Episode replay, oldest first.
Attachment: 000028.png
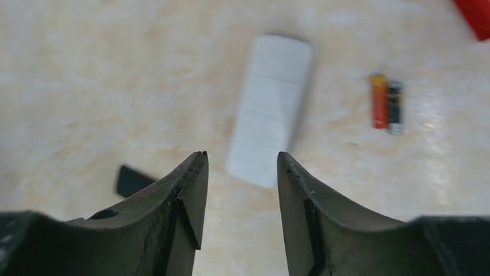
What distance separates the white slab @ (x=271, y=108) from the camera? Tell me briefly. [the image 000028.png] Roughly 25.4 centimeters from the viewpoint.
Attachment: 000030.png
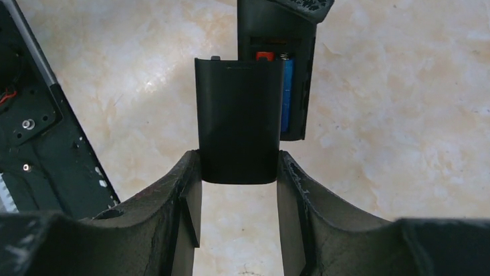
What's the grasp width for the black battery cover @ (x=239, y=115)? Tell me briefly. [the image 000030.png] About 3.9 centimeters.
